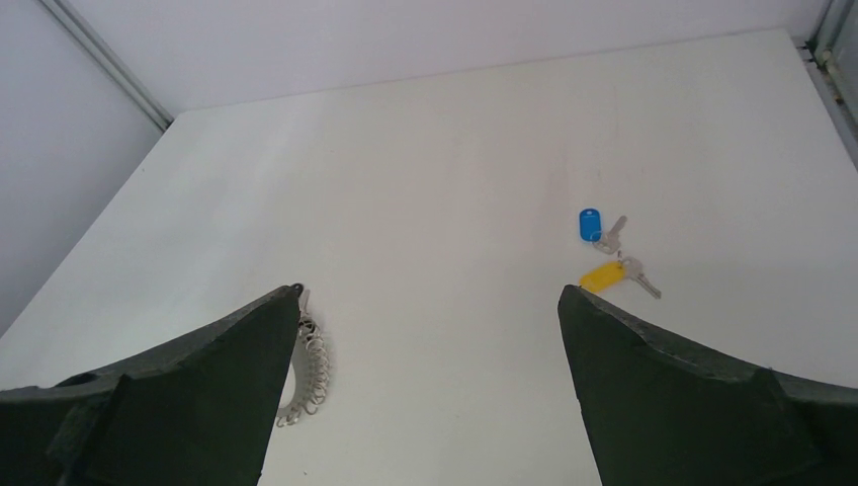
1. Is the yellow-tagged key near (x=603, y=276) positioned to the left or right of the gripper in this frame?
right
2. How far is the fingertip position from the blue-tagged key near (x=590, y=224)?
37.7 cm
3. How far does the hand have to reach forward to get level with the yellow-tagged key near (x=603, y=276)?
16.8 cm
